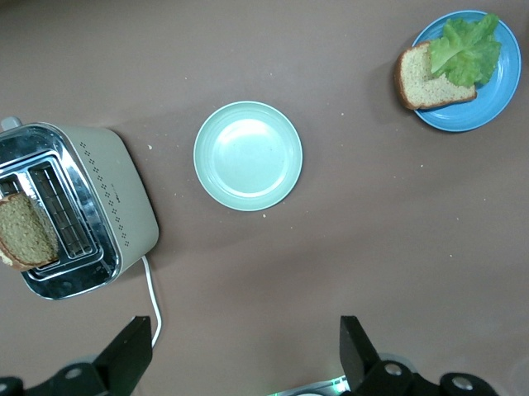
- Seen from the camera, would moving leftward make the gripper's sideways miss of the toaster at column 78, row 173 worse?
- No
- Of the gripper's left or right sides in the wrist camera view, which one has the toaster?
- Left
